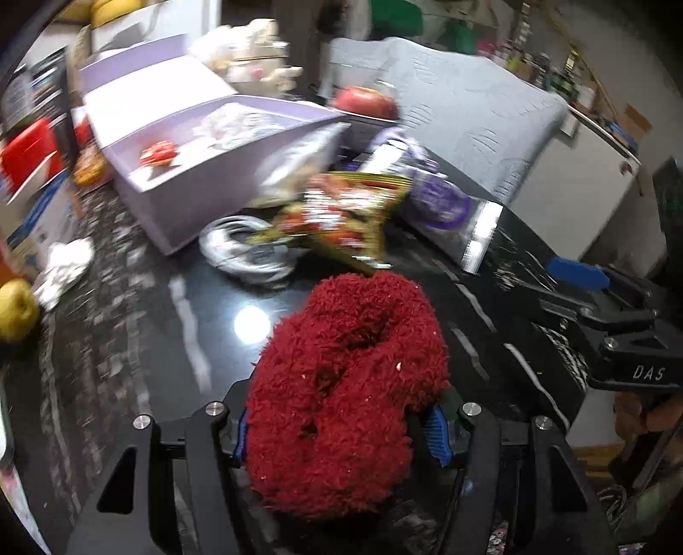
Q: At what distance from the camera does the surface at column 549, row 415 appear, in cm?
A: The surface at column 549, row 415 sits about 12.2 cm away.
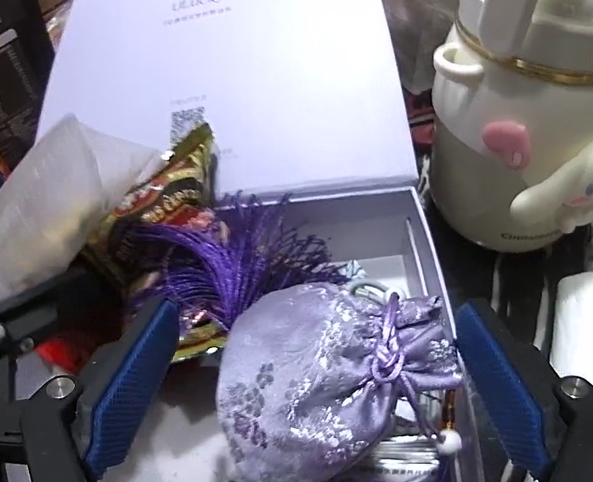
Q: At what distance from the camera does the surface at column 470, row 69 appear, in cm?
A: The surface at column 470, row 69 sits about 14.5 cm away.
